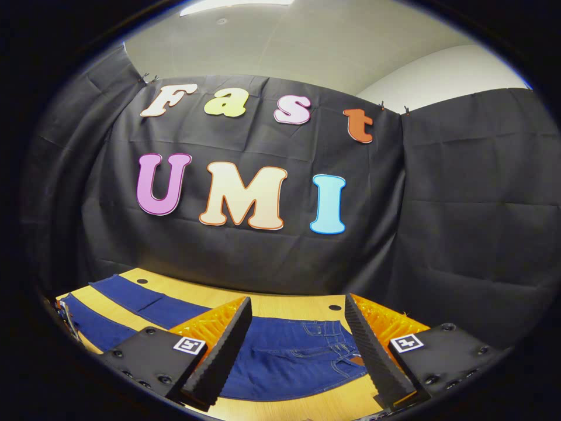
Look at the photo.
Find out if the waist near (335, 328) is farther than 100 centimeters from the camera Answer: No
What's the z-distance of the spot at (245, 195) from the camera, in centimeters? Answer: ~76.1 centimeters
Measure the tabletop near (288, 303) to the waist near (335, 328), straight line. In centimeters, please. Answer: ~25.0 centimeters
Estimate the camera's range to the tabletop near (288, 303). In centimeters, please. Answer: ~70.1 centimeters
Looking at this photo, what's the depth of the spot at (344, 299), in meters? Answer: ~0.772 meters
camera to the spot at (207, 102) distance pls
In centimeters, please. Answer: ~69.8 centimeters
